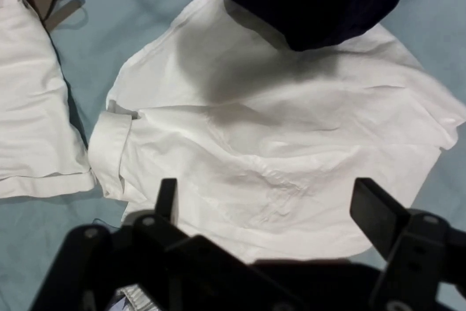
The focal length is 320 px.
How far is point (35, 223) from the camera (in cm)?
52.7
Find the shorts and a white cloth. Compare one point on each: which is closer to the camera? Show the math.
Shorts: pixel (6, 101), depth ~ 42.0 cm
White cloth: pixel (274, 131), depth ~ 34.8 cm
Comparison: 34.8 < 42.0
Closer: white cloth
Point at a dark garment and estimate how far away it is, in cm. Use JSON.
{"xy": [319, 20], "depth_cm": 32.9}
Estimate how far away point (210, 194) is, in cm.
38.8
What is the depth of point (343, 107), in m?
0.343
